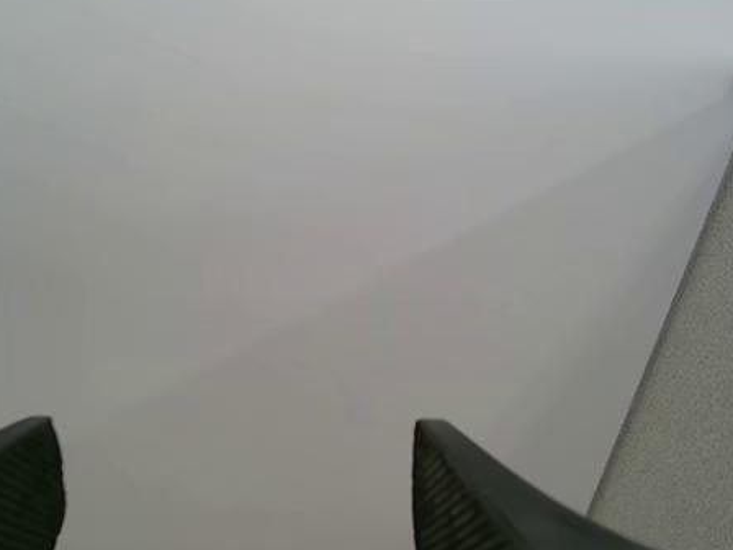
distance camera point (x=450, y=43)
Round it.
0.41 m
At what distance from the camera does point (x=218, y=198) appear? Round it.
0.38 m
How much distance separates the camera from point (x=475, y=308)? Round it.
0.46 m
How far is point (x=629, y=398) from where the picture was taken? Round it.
0.53 m
